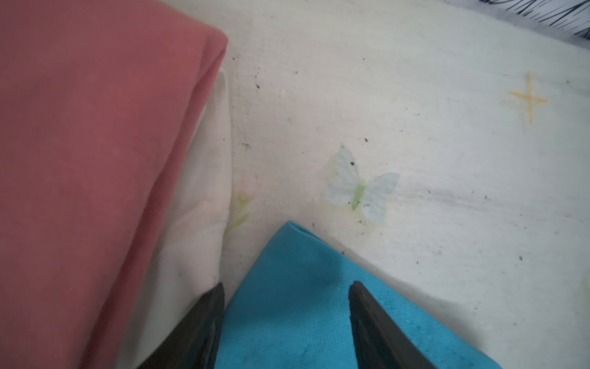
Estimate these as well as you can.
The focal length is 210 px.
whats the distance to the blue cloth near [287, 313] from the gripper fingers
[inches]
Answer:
The fingertips are 0.5in from the blue cloth near [287, 313].
